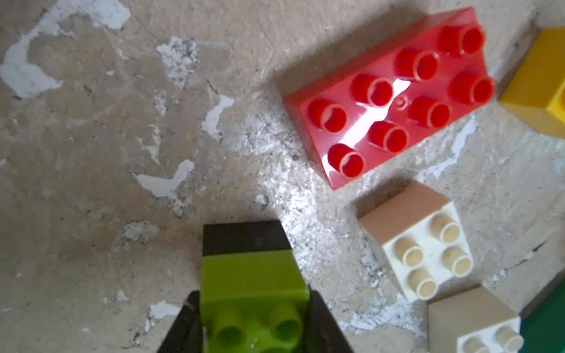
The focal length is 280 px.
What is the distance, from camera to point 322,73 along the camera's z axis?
0.339 feet

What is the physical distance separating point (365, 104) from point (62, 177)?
0.347ft

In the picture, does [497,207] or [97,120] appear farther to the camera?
[497,207]

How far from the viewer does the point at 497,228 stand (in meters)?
0.153

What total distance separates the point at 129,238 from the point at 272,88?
77 millimetres

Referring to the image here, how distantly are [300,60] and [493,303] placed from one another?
0.479 feet

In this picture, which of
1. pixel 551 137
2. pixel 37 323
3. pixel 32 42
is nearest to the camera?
pixel 32 42

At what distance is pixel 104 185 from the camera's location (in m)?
0.098

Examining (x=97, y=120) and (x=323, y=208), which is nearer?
(x=97, y=120)

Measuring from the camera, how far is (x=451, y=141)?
128 mm

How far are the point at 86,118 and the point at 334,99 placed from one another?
0.272ft

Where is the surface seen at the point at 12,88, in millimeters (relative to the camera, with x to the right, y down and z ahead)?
(-86, -26, 80)

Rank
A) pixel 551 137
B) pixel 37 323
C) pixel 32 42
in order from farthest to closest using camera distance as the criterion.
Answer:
pixel 551 137
pixel 37 323
pixel 32 42

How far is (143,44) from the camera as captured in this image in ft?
0.279

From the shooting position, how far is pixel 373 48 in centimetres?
10.4

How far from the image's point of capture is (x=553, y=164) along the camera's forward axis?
146mm

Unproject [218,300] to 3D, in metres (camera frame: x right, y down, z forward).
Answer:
(-0.018, 0.032, 0.081)

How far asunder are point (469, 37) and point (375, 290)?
0.109m

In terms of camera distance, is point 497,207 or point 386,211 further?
point 497,207

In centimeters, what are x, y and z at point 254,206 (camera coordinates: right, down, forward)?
(-1.2, 1.1, 11.6)

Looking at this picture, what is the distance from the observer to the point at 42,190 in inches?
3.68

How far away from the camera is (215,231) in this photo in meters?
0.110

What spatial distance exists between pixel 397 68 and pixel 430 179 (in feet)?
0.197
